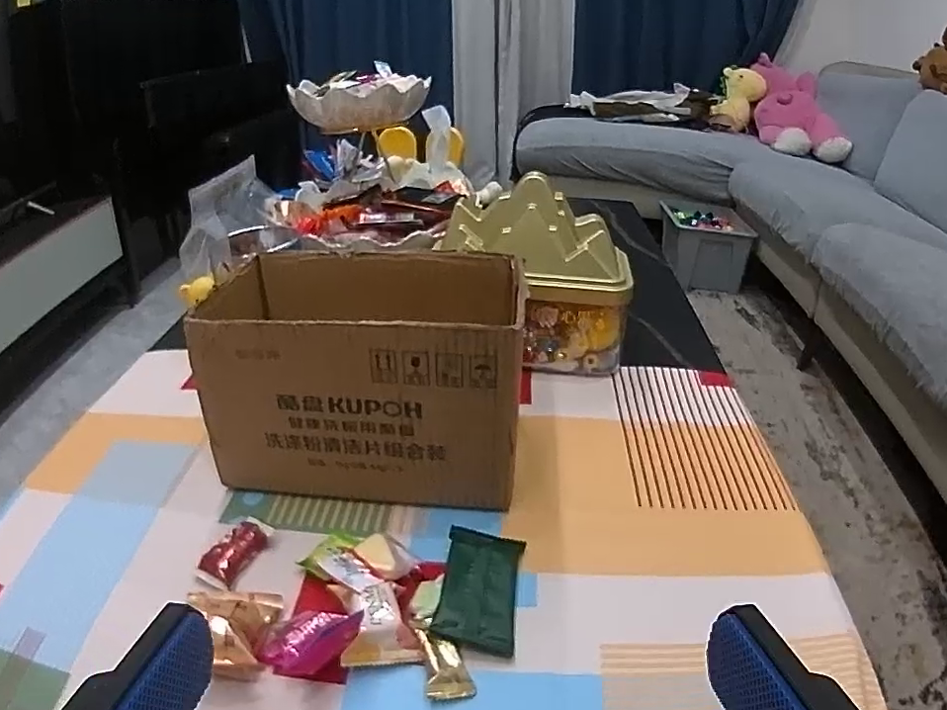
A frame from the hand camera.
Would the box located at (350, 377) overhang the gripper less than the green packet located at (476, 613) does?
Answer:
no
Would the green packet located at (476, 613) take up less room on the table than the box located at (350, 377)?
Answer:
yes
